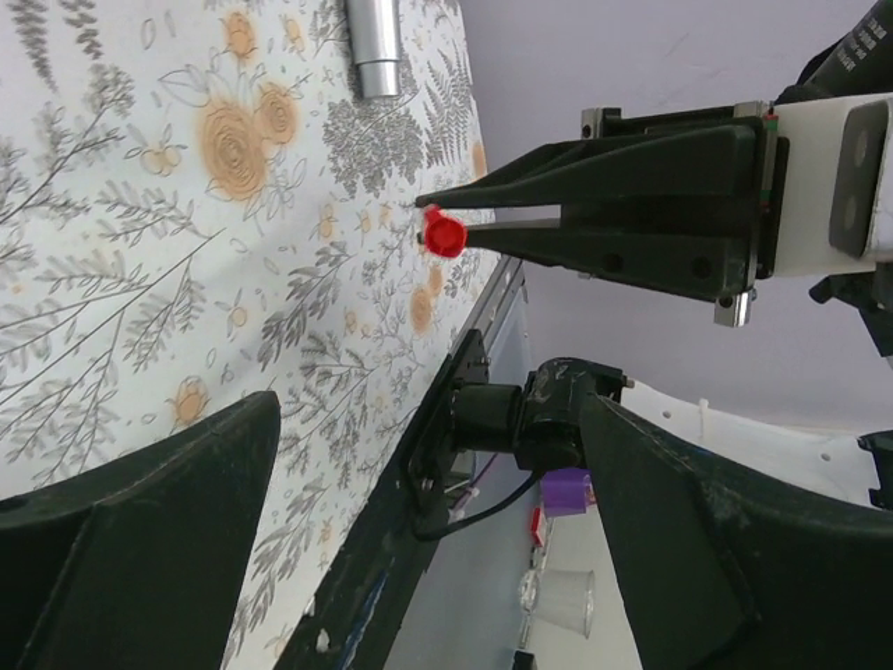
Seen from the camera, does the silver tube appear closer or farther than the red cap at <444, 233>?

farther

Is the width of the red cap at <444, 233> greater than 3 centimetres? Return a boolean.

false

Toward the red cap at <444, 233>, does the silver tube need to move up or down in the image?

down

